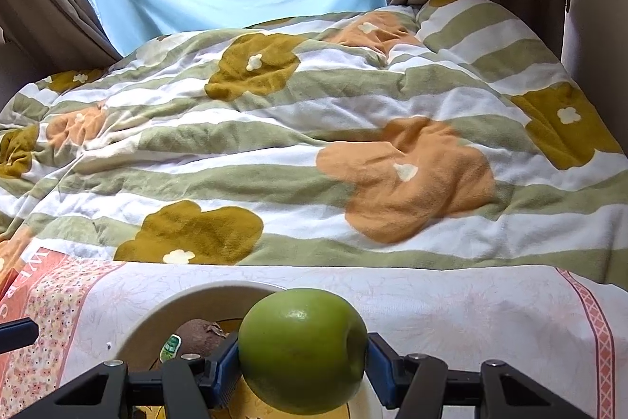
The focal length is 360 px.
Would a 0.9 inches slot accommodate the green apple @ <302, 340> widthwise?
(1) Yes
(2) No
2
From this vantage point, how far off is the green apple @ <302, 340>?
(1) 8 inches
(2) 4 inches
(3) 2 inches
2
